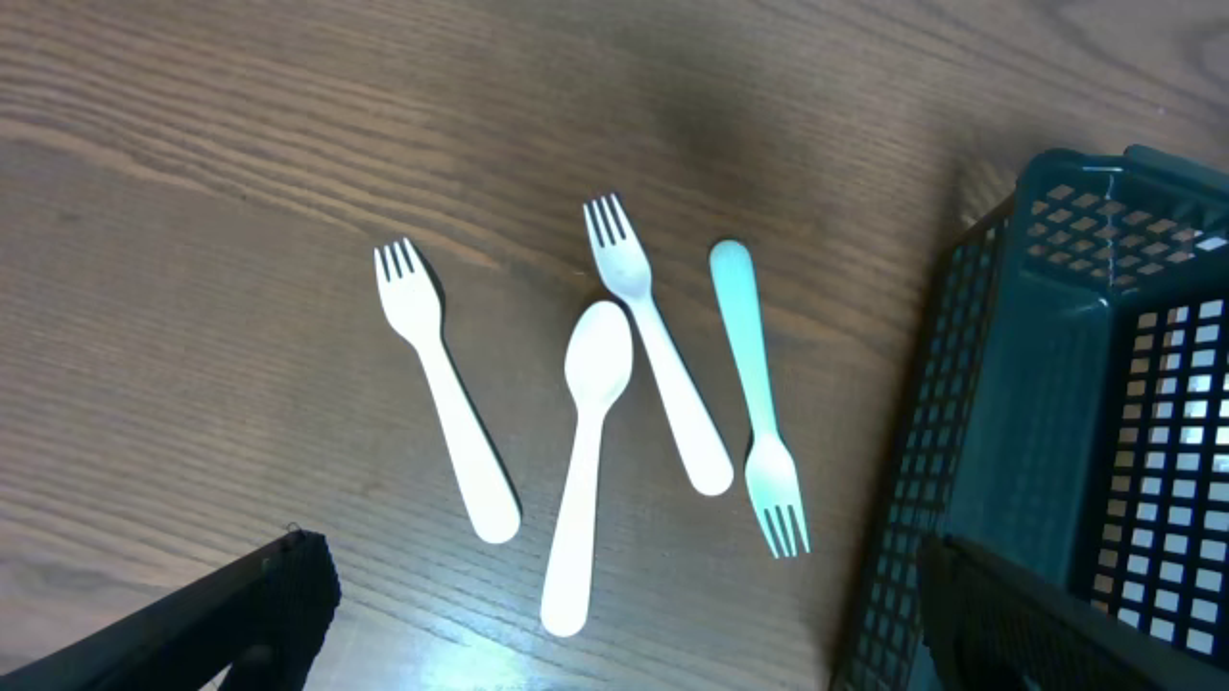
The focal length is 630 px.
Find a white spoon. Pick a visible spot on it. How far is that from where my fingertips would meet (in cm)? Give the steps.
Where the fingertips would meet: at (611, 566), depth ≈ 9.5 cm
White spoon: at (600, 348), depth ≈ 31.1 cm
Ahead = object depth - fingertip depth = 31.1 - 9.5 = 21.6 cm
Right of the fingertips ≈ -0.8 cm
Down from the fingertips ≈ -3.3 cm
Distance = √(ahead² + right² + down²) = √(21.6² + (-0.8)² + (-3.3)²) = 21.9 cm
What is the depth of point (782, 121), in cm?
34.7
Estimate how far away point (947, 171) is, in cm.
35.0
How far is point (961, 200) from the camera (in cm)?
34.8
